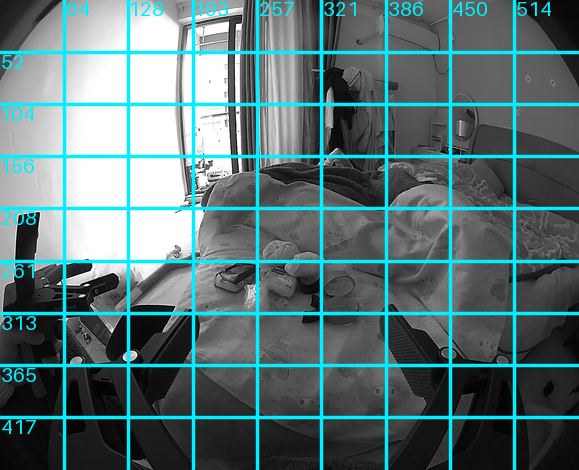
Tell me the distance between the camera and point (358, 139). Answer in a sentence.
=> Point (358, 139) sits about 2.08m away.
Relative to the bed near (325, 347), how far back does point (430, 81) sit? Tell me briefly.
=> Around 1.47m deeper.
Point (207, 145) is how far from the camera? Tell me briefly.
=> 2.92m or so.
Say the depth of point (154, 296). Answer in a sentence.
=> That's 0.99m.
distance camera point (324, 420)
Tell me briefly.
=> Approximately 0.20m.
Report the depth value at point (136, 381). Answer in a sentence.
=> Point (136, 381) sits about 0.05m away.
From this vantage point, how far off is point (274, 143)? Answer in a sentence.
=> It's 1.99m away.
